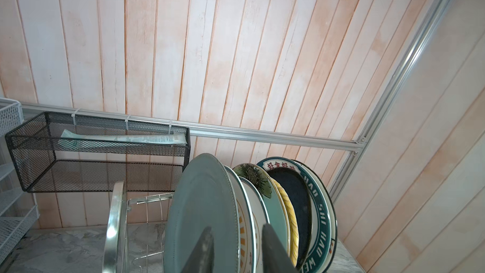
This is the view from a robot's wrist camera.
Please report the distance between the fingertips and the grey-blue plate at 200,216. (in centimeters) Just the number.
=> 20.0
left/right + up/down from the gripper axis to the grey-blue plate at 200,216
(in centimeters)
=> left by 5.4 / down by 14.2
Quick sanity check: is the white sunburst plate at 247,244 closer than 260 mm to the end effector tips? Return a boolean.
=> true
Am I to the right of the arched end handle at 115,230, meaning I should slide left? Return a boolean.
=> true
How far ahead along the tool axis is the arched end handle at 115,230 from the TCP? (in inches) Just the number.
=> 2.9
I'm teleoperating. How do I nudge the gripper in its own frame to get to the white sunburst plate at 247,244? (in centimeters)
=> right by 1.4 / down by 11.8 / forward by 7.3
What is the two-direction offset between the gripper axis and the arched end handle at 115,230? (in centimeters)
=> left by 13.3 / down by 9.3
